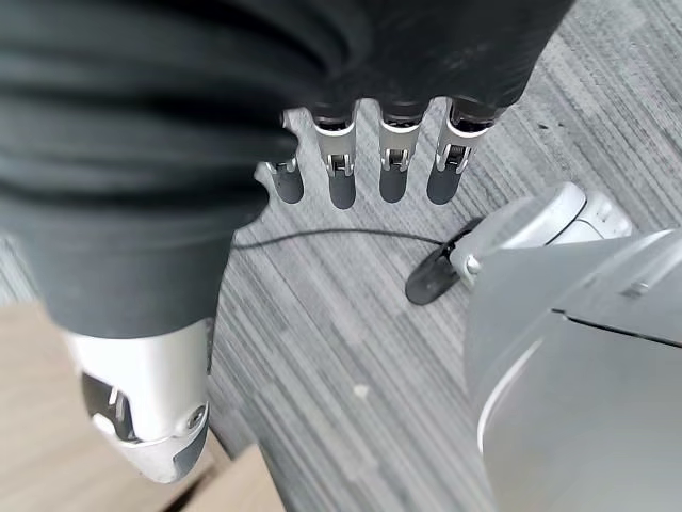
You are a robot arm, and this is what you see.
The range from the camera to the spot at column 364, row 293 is 64.1 cm.
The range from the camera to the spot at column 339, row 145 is 14.6 cm.
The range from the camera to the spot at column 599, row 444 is 10.9 cm.
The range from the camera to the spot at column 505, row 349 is 18.4 cm.
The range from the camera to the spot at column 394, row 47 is 6.7 cm.
